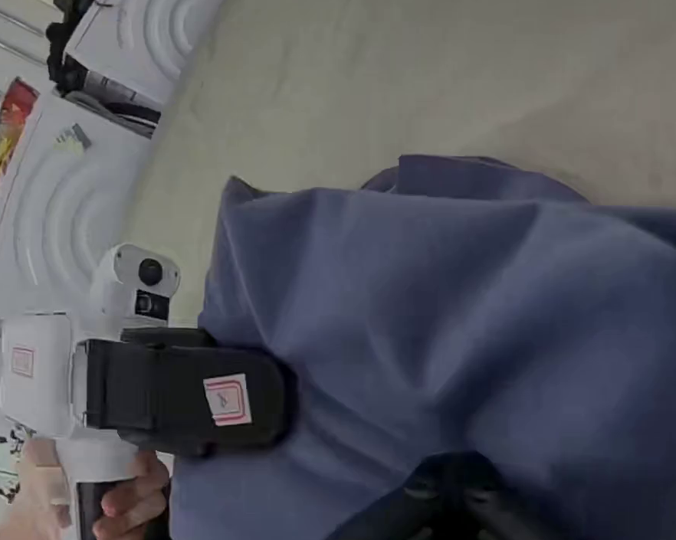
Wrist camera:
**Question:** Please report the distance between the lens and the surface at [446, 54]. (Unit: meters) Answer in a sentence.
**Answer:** From where the picture was taken, the surface at [446, 54] is about 0.195 meters away.

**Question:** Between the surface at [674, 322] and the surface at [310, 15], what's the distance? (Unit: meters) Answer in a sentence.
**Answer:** The distance from the surface at [674, 322] to the surface at [310, 15] is 0.403 meters.

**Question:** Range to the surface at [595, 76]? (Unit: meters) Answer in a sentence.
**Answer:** Along the camera's viewing axis, the surface at [595, 76] is 0.124 meters out.

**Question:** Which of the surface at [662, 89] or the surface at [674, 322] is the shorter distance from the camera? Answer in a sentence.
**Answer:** From the camera's viewpoint, the closer of the surface at [662, 89] and the surface at [674, 322] is the surface at [674, 322].

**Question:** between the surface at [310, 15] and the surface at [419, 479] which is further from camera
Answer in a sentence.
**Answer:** Of the two, the surface at [310, 15] and the surface at [419, 479], the farther is the surface at [310, 15].

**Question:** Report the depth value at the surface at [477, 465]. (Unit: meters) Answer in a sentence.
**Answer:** In this image, the depth of the surface at [477, 465] is roughly 0.095 meters.

